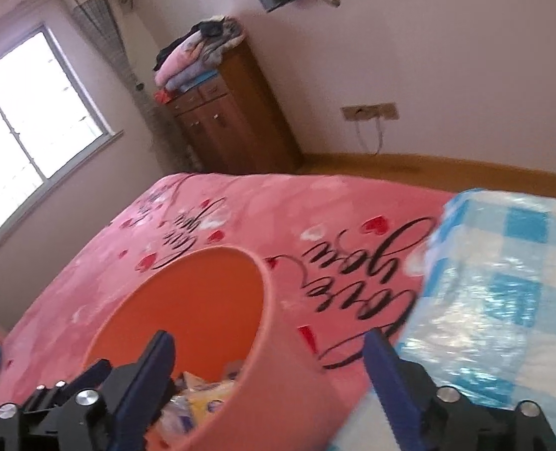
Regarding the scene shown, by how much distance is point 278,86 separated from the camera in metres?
1.819

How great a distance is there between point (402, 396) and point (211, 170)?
2.591 metres

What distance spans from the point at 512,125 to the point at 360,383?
1.273 metres

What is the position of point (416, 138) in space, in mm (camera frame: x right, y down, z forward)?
(706, -456, 1421)

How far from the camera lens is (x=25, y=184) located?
1.905 m

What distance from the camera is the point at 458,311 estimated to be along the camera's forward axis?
0.249 m

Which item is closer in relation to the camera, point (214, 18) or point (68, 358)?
point (68, 358)

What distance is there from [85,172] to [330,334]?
2484 mm

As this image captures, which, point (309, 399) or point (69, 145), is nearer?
point (309, 399)

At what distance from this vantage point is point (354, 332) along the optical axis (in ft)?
1.332

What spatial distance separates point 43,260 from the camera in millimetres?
1979

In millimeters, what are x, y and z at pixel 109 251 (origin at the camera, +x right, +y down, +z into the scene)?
(-701, 96, 1139)

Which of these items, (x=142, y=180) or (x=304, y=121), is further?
(x=142, y=180)

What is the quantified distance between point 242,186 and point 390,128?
38.32 inches

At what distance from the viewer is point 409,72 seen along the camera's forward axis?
118.9cm

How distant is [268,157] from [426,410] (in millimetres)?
1958

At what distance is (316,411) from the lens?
0.714 ft

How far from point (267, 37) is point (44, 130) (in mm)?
1940

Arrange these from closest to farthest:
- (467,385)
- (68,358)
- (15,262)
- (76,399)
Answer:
(76,399) < (467,385) < (68,358) < (15,262)

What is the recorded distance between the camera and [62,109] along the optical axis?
6.624 feet

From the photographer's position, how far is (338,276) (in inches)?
19.88

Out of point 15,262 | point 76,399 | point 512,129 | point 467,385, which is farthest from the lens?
point 15,262

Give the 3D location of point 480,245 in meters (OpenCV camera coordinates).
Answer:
(0.228, 0.017, 0.291)
